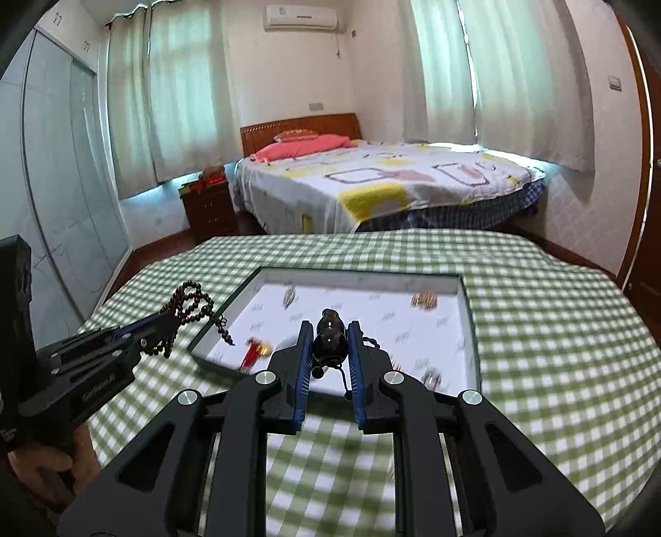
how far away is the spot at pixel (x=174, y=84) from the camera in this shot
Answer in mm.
1612 millimetres.
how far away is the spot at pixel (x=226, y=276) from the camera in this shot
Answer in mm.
491 millimetres.
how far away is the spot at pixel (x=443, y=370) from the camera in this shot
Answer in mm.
245 millimetres.
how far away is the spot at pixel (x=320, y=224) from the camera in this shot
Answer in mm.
776 millimetres.
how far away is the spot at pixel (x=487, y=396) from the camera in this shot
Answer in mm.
203 millimetres.
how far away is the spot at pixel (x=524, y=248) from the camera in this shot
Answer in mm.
466 millimetres.
